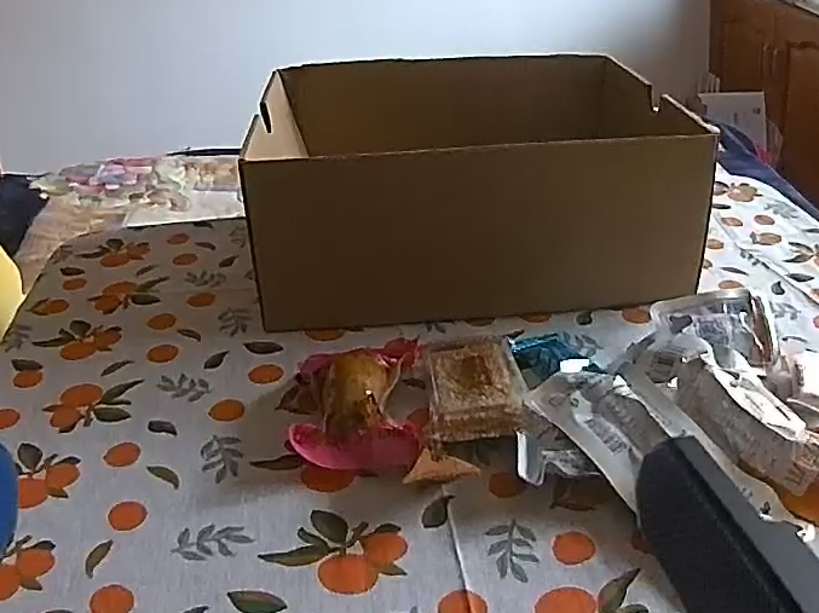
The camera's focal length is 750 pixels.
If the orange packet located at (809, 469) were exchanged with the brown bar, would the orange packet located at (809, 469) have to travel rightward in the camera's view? no
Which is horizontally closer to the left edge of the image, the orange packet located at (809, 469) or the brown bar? the brown bar
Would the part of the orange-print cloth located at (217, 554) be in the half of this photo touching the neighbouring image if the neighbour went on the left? yes
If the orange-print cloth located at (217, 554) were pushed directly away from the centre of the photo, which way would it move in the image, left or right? left
